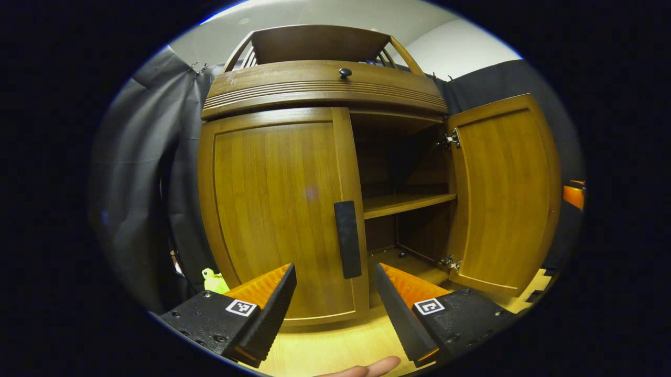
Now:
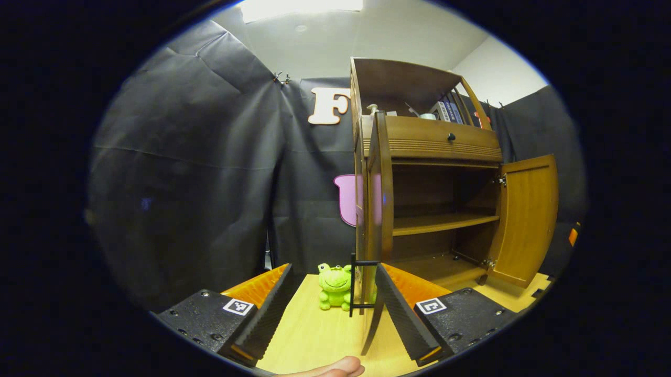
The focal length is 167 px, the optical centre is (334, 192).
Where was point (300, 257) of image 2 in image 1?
[208, 258]
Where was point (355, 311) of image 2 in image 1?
hidden
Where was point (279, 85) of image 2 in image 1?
[193, 75]
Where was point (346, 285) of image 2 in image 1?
hidden
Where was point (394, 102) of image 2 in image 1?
hidden
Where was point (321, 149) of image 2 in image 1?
hidden
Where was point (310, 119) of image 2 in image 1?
hidden
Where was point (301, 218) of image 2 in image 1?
[200, 210]
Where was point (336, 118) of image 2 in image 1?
hidden
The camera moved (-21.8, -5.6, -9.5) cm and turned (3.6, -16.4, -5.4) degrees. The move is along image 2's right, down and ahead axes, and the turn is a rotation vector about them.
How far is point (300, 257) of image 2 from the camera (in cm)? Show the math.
In image 1: (208, 258)
Lens distortion: too large to triangulate
Depth by eye ≈ 68.3 cm
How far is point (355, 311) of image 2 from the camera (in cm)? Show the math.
In image 1: hidden, so can't triangulate
Depth by eye ≈ 43.4 cm
